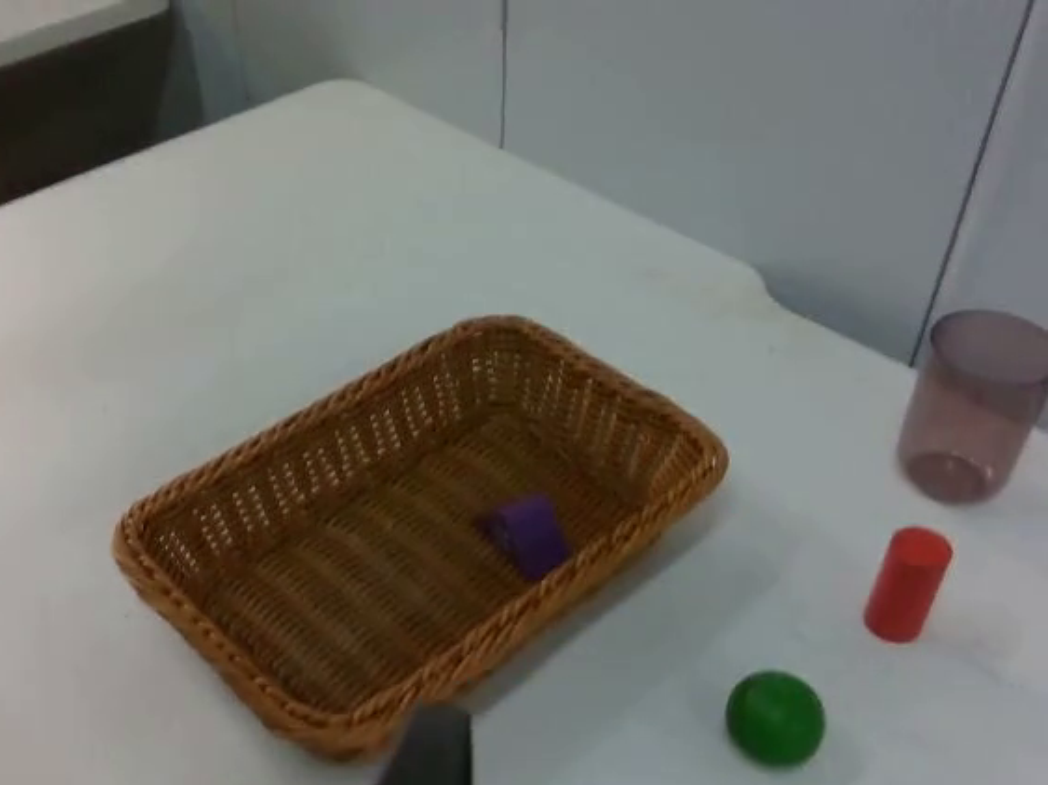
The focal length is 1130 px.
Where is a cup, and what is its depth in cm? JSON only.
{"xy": [976, 408], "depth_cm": 62.7}
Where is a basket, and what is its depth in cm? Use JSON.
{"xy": [317, 558], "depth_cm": 63.3}
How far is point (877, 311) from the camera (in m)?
0.814
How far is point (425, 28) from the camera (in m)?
1.027
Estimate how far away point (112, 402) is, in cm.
75.0
